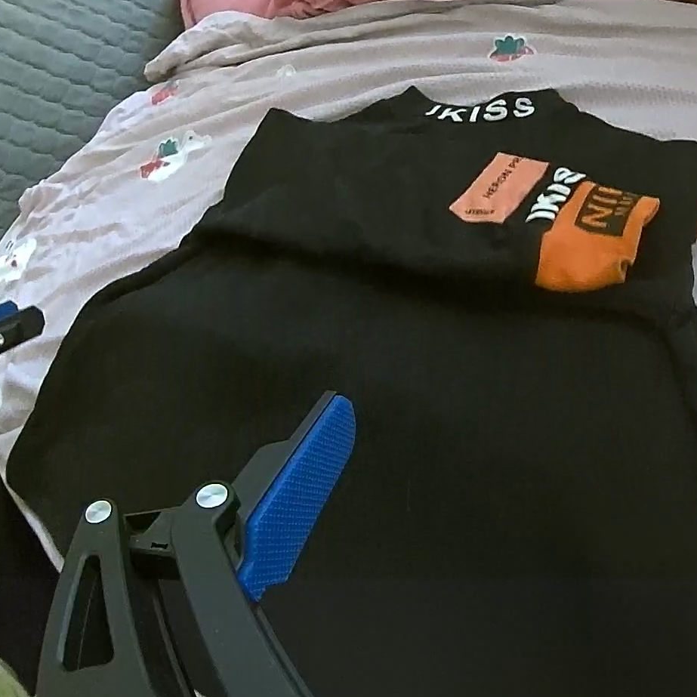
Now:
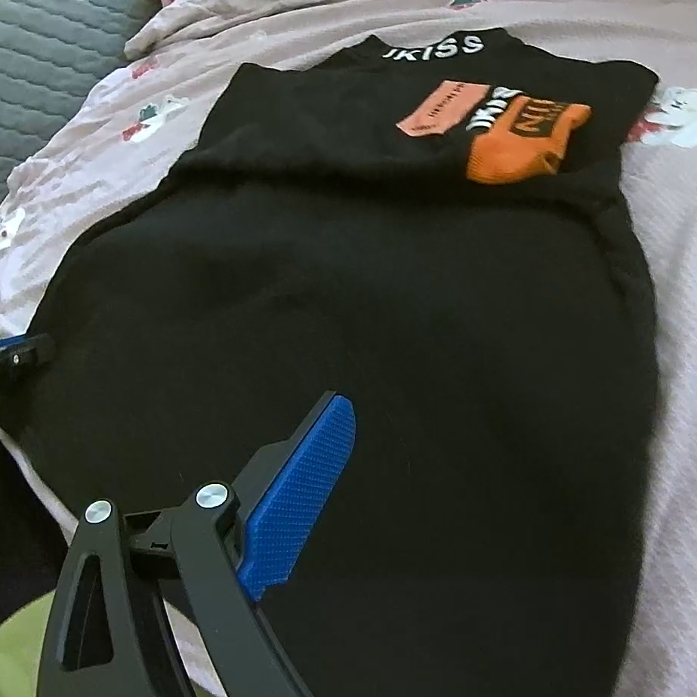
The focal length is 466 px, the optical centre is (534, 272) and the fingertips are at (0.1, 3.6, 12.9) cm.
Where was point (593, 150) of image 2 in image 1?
[665, 253]
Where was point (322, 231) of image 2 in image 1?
[366, 331]
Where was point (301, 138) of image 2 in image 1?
[339, 211]
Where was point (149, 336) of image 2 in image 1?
[179, 434]
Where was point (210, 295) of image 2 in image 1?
[247, 398]
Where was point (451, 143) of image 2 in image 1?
[512, 238]
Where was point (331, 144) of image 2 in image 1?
[374, 223]
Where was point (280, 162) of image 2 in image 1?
[317, 241]
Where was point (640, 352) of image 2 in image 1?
out of view
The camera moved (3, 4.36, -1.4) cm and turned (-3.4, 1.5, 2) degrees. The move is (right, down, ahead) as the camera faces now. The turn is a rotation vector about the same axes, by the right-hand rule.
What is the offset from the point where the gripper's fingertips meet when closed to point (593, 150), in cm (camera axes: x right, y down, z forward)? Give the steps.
Match in image 1: (665, 253)
Lens distortion: small
Corrected for the turn = (665, 253) rotated by (3.4, -1.5, -2) degrees = (651, 221)
Shift in y = 221 - 150 = 71 px
Pixels from centre = 221 - 272 = -51 px
Depth = (focal length * move down - pixels from centre * move ahead) / shift = (466 * 4.36 - (-51) * (-1.4)) / 71 = (2031.76 - 71.4) / 71 = 1960.36 / 71 = 27.6 cm
Right of the camera ≈ 3.6 cm
Down from the camera ≈ -7.4 cm
From the fingertips = (right, down, depth) - fingertips = (3.6, -7.4, 27.6) - (0.1, 3.6, 12.9) = (3.5, -11.0, 14.7) cm
Would the fingertips close on that exact spot? no
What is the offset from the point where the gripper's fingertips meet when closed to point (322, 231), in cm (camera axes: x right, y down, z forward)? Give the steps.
Match in image 1: (366, 331)
Lens distortion: too large to triangulate
Estimated depth ≈ 23.4 cm
Right of the camera ≈ -11.6 cm
Down from the camera ≈ -2.2 cm
From the fingertips = (right, down, depth) - fingertips = (-11.6, -2.2, 23.4) - (0.1, 3.6, 12.9) = (-11.7, -5.8, 10.5) cm
Would the fingertips close on that exact spot? no
